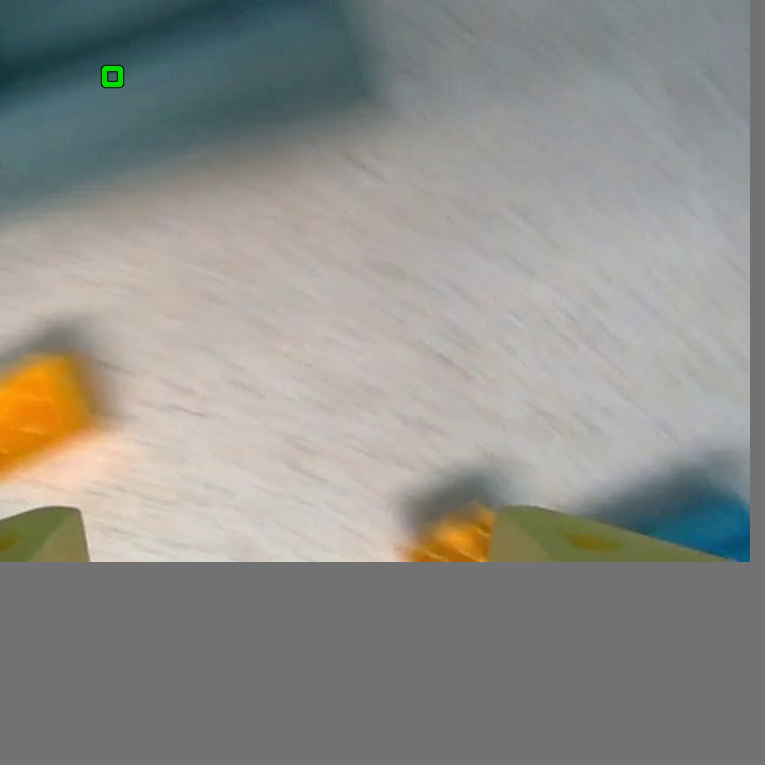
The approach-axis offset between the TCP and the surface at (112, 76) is 13.6 centimetres.
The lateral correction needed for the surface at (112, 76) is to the left.
